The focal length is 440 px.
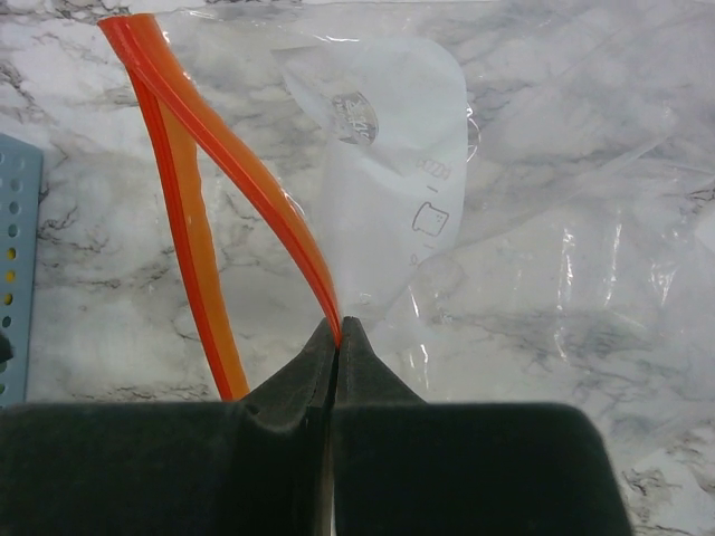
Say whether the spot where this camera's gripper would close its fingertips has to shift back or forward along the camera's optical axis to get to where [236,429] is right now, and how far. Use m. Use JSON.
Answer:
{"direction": "back", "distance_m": 0.114}

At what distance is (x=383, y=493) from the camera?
3.1 centimetres

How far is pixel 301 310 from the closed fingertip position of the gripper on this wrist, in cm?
14.3

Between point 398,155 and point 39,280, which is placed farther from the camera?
point 39,280

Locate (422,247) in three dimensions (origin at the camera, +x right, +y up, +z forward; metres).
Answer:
(0.038, 0.014, 0.269)

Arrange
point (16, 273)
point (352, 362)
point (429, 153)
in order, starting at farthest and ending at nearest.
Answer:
1. point (16, 273)
2. point (429, 153)
3. point (352, 362)

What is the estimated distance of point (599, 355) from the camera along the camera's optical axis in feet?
0.900

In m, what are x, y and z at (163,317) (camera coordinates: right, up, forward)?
(-0.133, -0.032, 0.296)

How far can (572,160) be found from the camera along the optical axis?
10.79 inches

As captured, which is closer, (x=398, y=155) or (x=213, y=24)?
(x=398, y=155)

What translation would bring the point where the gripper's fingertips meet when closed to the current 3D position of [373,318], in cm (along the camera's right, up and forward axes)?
(1.5, -1.1, 13.3)

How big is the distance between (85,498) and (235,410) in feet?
0.038

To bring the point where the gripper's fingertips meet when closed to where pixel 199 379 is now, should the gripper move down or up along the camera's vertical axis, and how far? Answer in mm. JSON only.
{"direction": "down", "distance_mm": 54}

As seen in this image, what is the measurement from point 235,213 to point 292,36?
123 millimetres

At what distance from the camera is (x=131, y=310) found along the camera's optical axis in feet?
0.976

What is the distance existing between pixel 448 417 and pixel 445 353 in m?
0.254

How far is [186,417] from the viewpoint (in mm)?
35

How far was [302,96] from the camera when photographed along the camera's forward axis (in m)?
0.286

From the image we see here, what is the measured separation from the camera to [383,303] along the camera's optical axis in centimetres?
27.6

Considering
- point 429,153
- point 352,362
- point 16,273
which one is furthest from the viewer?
point 16,273

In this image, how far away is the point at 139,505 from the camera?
0.031m

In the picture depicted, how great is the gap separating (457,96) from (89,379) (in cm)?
30.6

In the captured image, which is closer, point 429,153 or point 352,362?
point 352,362

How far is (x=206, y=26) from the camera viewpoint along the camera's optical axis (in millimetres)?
291

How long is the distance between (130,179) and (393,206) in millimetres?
180

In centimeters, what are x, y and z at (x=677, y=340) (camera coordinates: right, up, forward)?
(19.8, -4.3, 27.0)

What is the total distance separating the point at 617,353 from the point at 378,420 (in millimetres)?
290
